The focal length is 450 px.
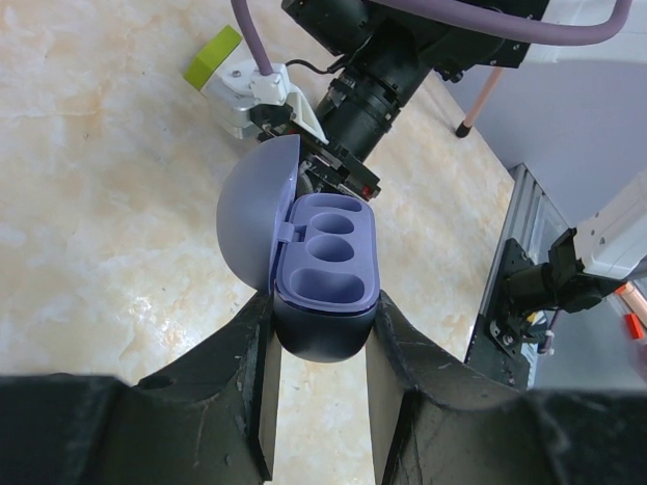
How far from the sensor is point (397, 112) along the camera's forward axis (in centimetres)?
35.3

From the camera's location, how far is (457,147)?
28.01 inches

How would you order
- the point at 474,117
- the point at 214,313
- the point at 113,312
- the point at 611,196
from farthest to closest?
the point at 611,196, the point at 474,117, the point at 214,313, the point at 113,312

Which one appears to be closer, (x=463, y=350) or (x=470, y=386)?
(x=470, y=386)

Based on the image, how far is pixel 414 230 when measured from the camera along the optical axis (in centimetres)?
56.4

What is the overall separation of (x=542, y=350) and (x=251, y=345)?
66.5 cm

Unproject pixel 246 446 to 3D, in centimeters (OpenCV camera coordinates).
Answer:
(-1.3, 3.4, 7.5)

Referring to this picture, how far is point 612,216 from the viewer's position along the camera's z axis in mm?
479

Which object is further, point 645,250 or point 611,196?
point 611,196

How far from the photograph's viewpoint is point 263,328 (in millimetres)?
106

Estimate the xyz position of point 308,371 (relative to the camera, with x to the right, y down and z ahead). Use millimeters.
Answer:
(-13, 113, 394)

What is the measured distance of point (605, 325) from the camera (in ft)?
2.76

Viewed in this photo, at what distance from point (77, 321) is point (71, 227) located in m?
0.07

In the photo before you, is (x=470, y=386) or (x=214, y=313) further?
(x=214, y=313)

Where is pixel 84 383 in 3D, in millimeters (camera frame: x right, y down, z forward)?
(-19, 11, 34)

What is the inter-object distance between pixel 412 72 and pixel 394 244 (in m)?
0.23

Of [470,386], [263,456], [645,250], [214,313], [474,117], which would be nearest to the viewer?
[470,386]

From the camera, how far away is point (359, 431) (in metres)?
0.41

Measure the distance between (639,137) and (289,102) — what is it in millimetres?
713

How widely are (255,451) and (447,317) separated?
19.44 inches

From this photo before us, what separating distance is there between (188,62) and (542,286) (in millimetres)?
505

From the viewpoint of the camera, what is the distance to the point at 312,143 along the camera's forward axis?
31.7 centimetres

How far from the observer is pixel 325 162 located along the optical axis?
12.71 inches
